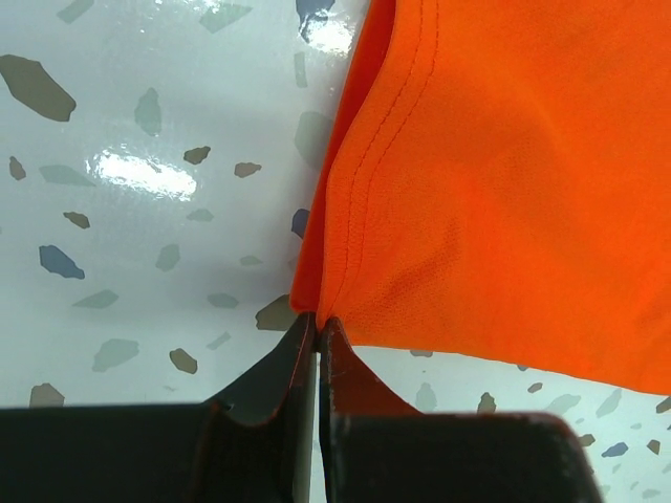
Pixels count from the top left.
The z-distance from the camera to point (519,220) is 16.4 centimeters.
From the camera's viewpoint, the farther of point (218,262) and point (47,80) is point (218,262).
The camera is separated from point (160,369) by 16.3 centimeters.
